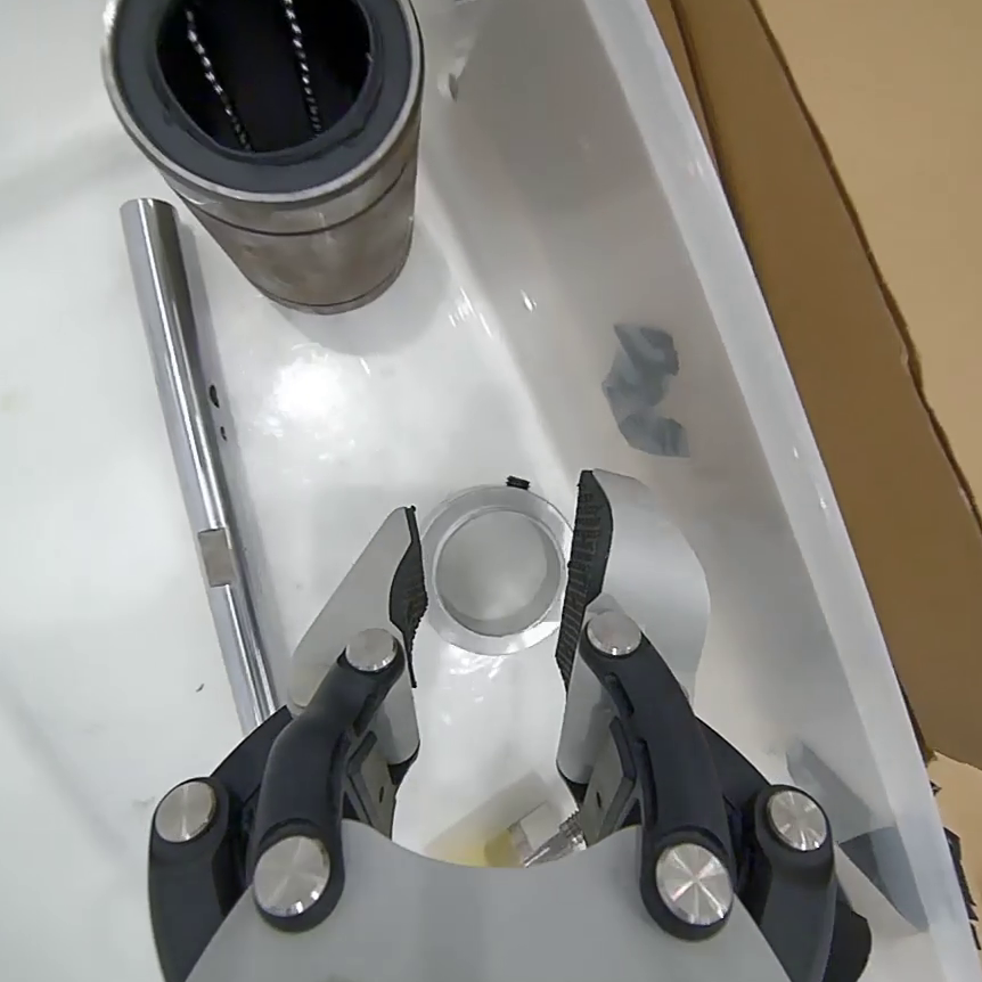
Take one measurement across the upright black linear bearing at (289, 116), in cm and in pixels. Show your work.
True size ≈ 4.7 cm
Opposite edges: (117, 116), (419, 116)
Size in the image = 419 − 117 = 302 px
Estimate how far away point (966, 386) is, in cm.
12.9
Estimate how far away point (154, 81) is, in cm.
8.5
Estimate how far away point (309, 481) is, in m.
0.16
